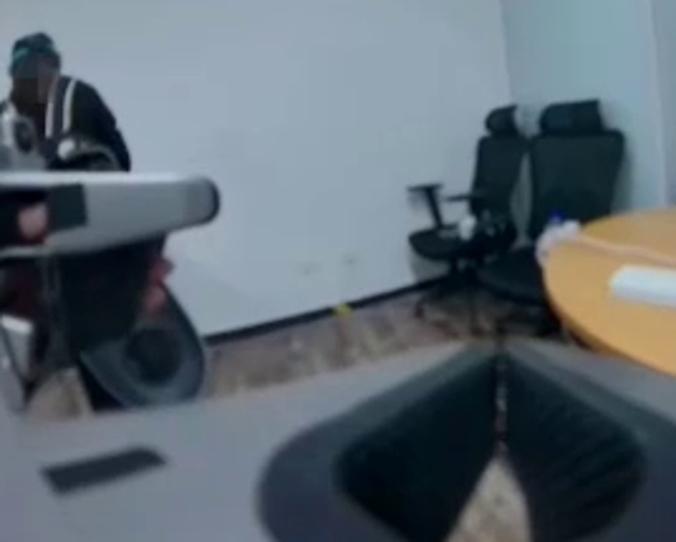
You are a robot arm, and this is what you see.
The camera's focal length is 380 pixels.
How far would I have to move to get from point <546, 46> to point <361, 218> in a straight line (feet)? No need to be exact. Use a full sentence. The Euclidean distance from point <546, 46> to point <361, 218> measures 5 ft.
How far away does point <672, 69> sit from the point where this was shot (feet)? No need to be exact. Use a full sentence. Point <672, 69> appears at a camera distance of 3 ft.
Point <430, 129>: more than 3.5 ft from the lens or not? Yes.
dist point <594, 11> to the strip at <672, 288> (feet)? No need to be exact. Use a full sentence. The straight-line distance between point <594, 11> and the strip at <672, 288> is 5 ft.
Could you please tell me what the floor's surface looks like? The floor has a mottled, wood-like pattern in brown and greyish tones.
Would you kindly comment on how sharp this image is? The image is rather blurry, with soft edges and little fine detail.
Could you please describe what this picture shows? It shows a room with a plain pale wall, two black office chairs beside a rounded wooden table on the right, a person in dark clothing on the left behind a grey and black device, and part of a grey and black gripper in the foreground.
